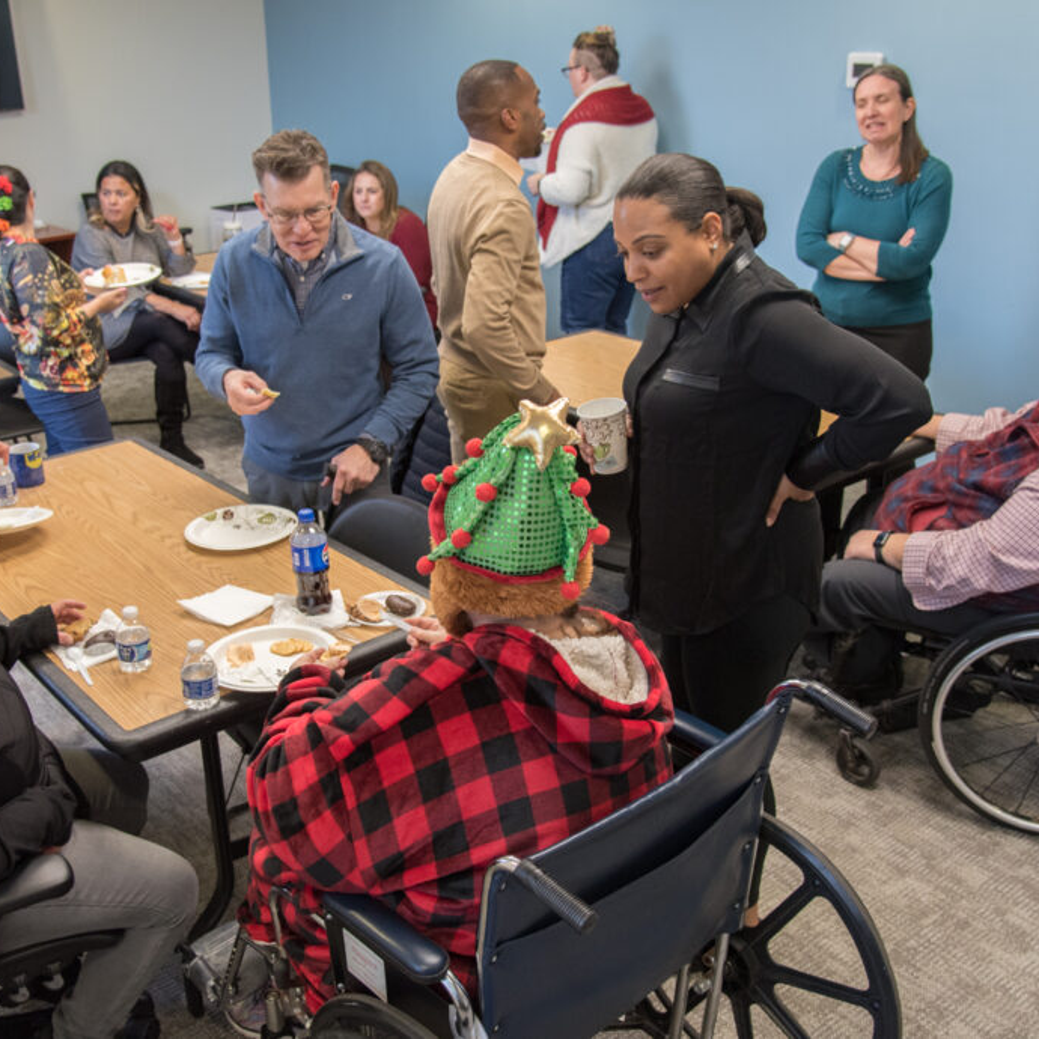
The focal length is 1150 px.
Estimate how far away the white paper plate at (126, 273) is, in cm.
445.5
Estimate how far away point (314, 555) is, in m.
2.178
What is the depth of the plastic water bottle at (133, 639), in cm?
203.3
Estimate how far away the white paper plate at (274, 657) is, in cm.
204.1
